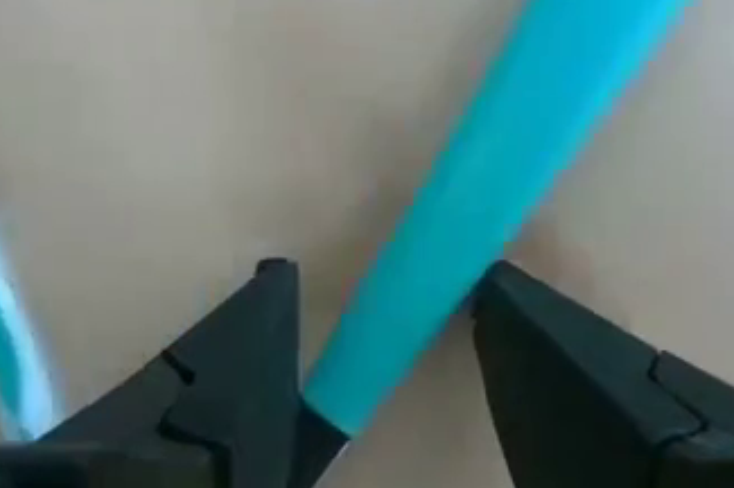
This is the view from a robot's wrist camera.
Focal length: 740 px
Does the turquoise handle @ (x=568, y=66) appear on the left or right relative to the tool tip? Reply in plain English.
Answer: For alignment with the turquoise handle @ (x=568, y=66), the direction of travel is right.
